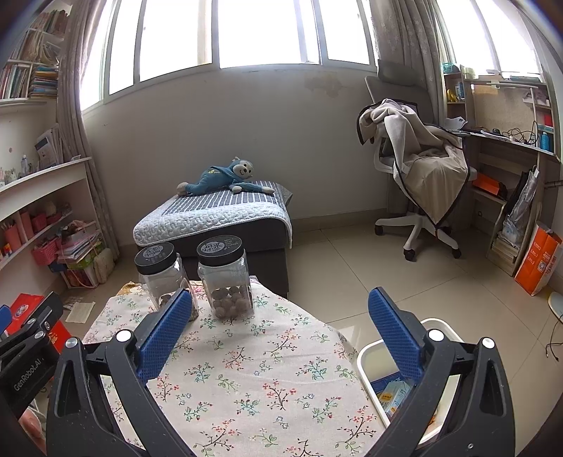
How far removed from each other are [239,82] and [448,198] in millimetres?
1214

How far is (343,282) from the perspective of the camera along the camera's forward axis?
91.5 centimetres

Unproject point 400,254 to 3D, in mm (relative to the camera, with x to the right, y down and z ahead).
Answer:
(644, 134, 1047)

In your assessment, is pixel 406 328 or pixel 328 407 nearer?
pixel 406 328

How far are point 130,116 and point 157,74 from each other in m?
0.308

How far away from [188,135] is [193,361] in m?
1.141

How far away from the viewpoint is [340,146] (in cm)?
124.5

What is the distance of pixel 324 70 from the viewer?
3.421 ft

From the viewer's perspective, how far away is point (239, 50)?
0.949m

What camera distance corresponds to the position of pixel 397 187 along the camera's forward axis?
1.320 metres

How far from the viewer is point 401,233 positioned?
1255 millimetres

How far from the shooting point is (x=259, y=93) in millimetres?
1051

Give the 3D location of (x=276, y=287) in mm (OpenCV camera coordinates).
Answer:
(-22, 217, 803)

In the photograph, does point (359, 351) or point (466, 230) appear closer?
point (359, 351)

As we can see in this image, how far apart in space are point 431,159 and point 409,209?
644 millimetres

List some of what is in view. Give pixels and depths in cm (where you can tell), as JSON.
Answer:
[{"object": "white bin", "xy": [373, 351], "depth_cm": 33.4}, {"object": "blanket", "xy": [422, 176], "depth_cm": 76.8}, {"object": "orange bag", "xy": [536, 259]}, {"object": "desk", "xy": [506, 147]}]

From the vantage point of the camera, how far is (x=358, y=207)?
1.423 m

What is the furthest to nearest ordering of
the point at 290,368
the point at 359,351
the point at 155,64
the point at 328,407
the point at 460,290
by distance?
the point at 155,64 > the point at 460,290 > the point at 359,351 > the point at 290,368 > the point at 328,407
